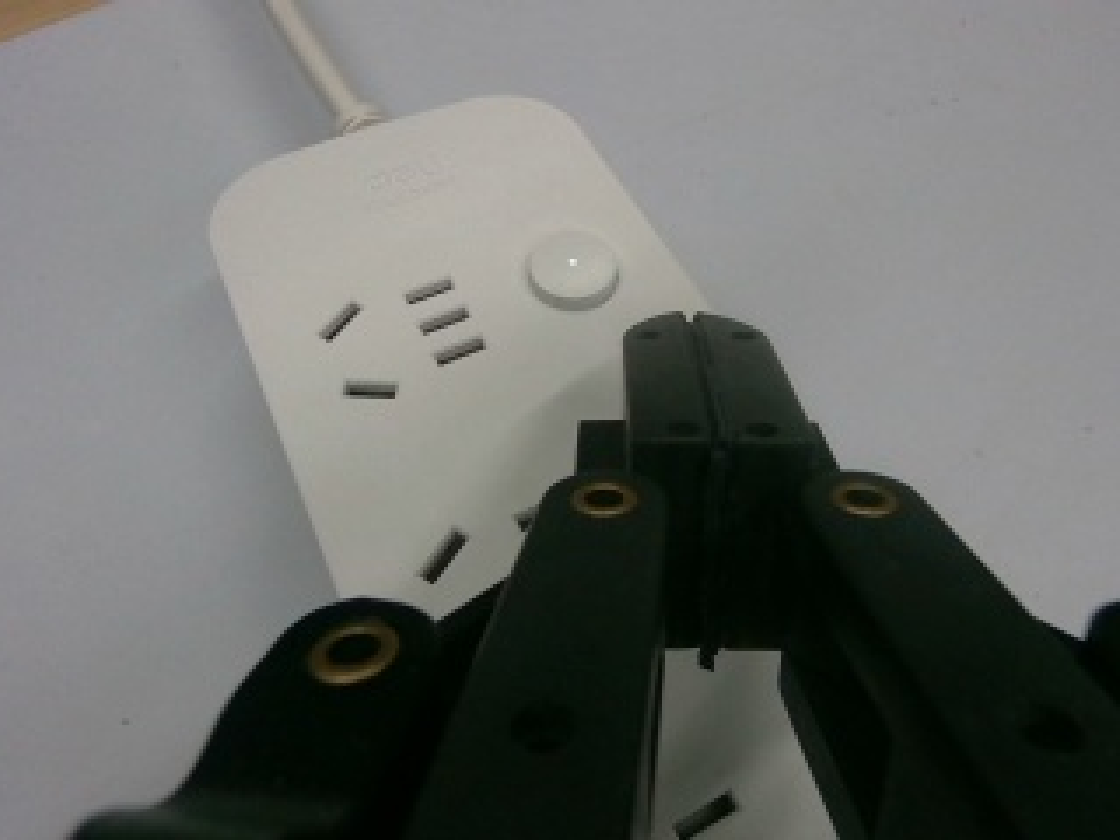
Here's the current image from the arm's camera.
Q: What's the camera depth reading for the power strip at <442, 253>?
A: 12.3 cm
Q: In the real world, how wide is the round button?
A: 1.4 cm
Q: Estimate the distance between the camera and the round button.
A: 12.1 cm
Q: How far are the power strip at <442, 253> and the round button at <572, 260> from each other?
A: 2.1 cm
